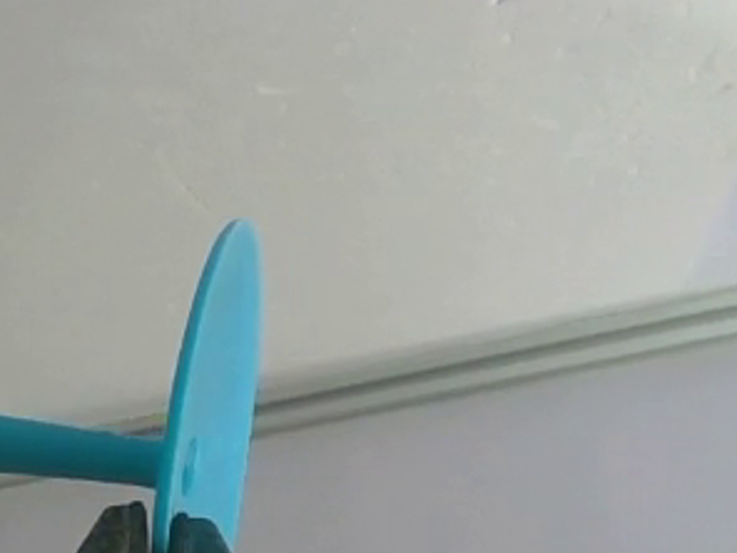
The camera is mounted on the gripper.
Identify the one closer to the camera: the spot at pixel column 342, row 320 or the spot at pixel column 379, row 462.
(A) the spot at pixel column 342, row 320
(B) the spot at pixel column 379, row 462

(A)

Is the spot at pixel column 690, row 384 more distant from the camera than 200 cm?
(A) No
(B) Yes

(A)

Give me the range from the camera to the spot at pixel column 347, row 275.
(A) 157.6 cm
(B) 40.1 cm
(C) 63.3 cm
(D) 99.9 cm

(C)

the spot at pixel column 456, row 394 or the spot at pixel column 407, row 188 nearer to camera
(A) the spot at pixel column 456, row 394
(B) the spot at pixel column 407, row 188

(B)

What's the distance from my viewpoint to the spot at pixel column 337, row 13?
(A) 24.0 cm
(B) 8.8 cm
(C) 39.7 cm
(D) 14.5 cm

(C)

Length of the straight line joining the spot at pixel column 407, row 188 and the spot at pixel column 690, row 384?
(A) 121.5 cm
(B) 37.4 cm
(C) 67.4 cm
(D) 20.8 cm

(B)

